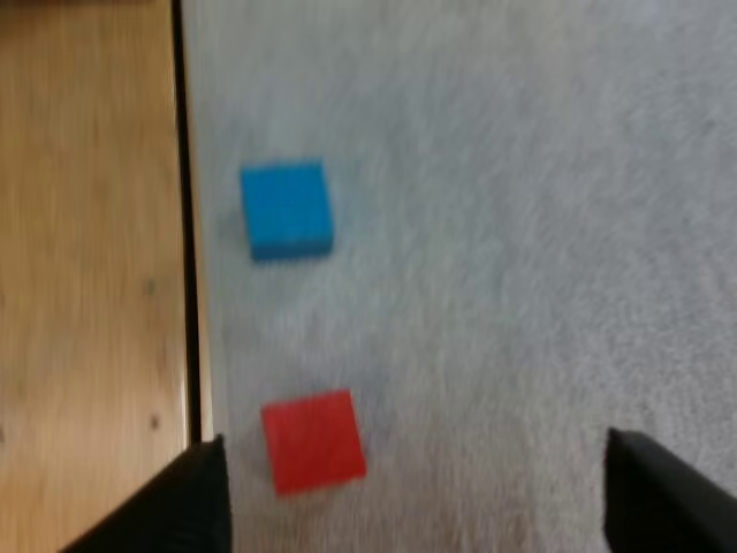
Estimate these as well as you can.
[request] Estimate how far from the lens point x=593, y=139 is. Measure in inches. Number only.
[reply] 15.7
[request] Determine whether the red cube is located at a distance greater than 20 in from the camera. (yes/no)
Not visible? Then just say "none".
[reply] no
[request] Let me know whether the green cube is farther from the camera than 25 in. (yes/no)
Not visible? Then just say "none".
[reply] none
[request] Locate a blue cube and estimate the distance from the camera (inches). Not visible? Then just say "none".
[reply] x=286, y=207, 12.8 in
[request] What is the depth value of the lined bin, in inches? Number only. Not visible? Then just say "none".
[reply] none
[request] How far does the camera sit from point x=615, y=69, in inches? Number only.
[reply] 16.3
